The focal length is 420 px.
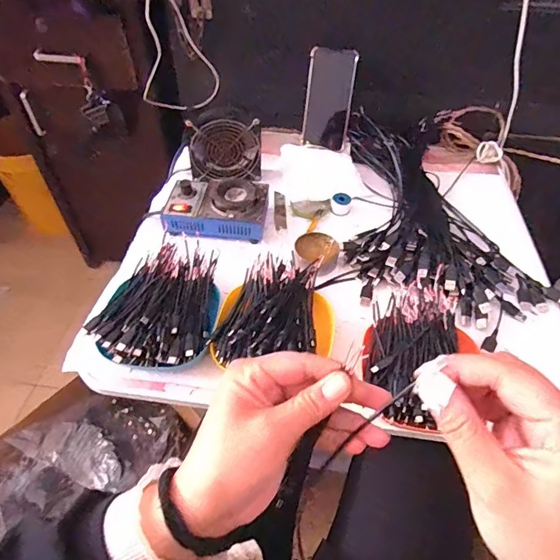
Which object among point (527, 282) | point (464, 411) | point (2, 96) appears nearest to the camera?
point (464, 411)

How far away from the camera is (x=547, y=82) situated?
71.2 centimetres

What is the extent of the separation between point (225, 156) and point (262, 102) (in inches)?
6.44

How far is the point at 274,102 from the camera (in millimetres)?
785

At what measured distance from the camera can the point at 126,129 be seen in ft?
2.917

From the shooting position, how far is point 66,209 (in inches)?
47.21

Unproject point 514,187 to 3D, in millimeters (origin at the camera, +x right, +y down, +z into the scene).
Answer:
(434, -171, 785)

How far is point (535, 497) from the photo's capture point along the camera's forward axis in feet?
0.633

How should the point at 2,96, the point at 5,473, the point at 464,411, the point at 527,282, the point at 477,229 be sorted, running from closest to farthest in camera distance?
the point at 464,411, the point at 527,282, the point at 477,229, the point at 5,473, the point at 2,96

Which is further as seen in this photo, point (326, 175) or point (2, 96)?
point (2, 96)

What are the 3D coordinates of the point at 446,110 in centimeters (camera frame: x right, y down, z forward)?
(30.5, -31.0, 77.3)

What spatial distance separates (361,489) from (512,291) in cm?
32.6

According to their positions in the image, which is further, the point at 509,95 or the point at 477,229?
the point at 509,95

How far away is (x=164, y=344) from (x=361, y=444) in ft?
0.851

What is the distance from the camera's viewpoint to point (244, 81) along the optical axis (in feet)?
2.557

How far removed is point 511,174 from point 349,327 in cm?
47.8

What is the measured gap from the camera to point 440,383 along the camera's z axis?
0.223m

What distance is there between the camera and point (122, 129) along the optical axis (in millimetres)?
887

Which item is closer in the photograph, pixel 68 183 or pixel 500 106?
pixel 500 106

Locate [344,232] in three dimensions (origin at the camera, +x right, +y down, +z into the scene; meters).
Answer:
(0.099, -0.073, 0.651)

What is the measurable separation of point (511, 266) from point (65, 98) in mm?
957

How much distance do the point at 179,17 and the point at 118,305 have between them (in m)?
0.519

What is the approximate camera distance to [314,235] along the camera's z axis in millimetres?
618
